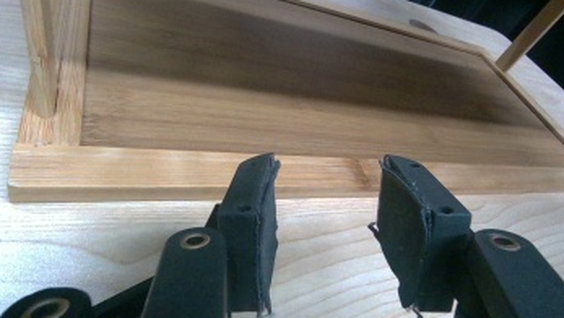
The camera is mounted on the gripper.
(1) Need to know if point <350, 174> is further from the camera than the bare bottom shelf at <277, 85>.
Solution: no
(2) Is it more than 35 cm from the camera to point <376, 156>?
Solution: no
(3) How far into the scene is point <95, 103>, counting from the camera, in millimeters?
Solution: approximately 163 mm
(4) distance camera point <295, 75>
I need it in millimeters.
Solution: approximately 244 mm
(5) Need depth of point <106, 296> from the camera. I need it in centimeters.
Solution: approximately 11.5 cm
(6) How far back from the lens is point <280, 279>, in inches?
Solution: approximately 5.6 in
